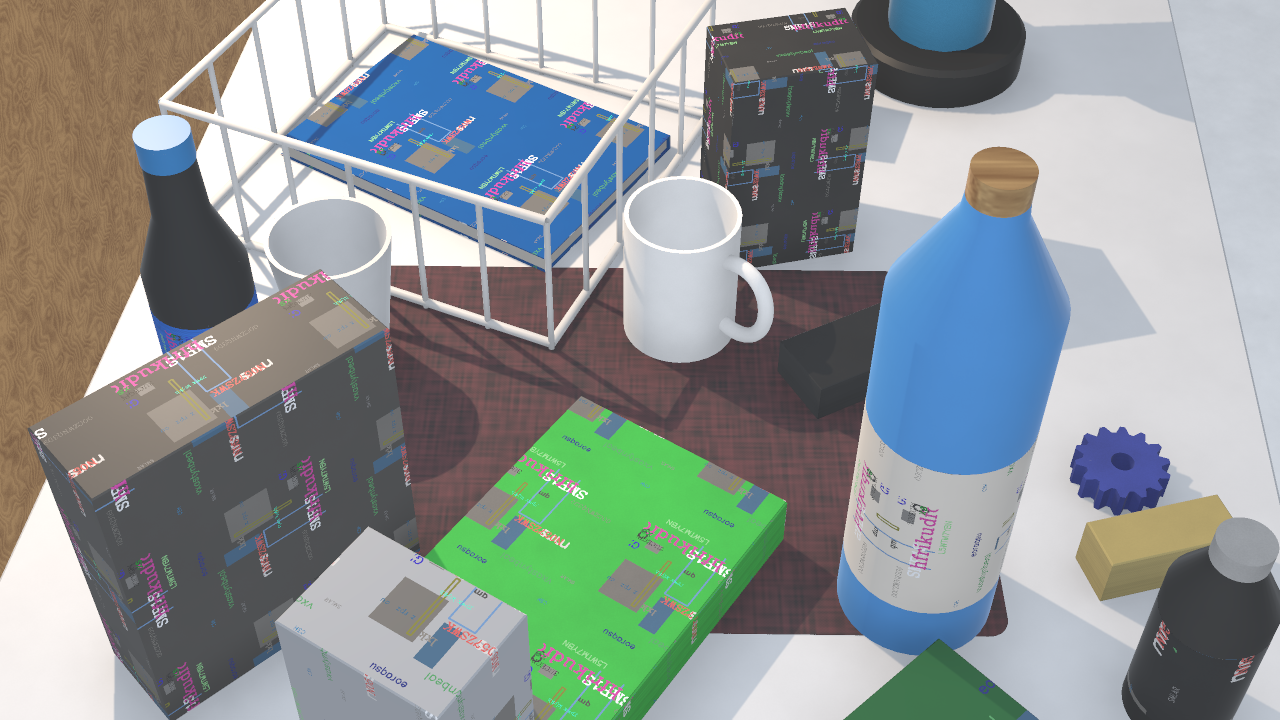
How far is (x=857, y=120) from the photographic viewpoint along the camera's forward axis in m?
1.062

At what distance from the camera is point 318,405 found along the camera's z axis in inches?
32.24

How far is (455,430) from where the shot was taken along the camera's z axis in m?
1.027

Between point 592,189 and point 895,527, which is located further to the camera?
point 592,189

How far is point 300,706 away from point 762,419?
0.372 meters

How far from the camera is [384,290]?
3.331 ft

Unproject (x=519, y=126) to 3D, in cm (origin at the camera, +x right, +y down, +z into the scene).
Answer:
(-9.0, -17.4, 122.2)

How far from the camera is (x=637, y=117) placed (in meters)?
1.252

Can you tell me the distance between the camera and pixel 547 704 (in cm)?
84.9

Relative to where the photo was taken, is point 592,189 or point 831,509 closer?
point 831,509

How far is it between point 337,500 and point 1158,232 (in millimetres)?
626

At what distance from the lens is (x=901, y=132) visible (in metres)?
1.243

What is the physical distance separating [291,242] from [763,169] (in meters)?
0.306

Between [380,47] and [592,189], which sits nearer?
[592,189]

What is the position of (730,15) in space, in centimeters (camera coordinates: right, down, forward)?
(7.4, -28.3, 134.9)

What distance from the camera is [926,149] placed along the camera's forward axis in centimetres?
122.9

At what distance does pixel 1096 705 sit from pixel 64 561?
0.589 meters
